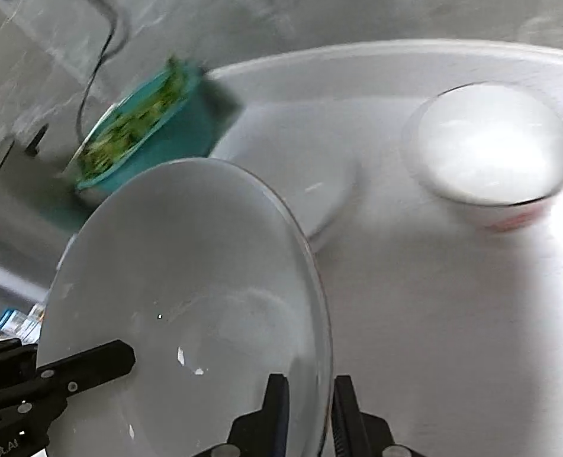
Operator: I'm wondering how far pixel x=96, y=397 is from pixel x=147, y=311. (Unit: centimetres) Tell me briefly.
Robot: The distance from pixel x=147, y=311 to pixel x=96, y=397 is 5.4 centimetres.
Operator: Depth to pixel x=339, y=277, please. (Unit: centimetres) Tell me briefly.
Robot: The distance between the lens and pixel x=339, y=277 is 24.6 centimetres.
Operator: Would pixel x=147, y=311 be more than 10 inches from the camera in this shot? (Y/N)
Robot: N.
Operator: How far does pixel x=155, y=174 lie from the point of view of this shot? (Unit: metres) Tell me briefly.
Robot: Seen from the camera, pixel x=155, y=174 lies at a depth of 0.156 metres.
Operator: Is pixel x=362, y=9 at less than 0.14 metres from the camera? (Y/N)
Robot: N.
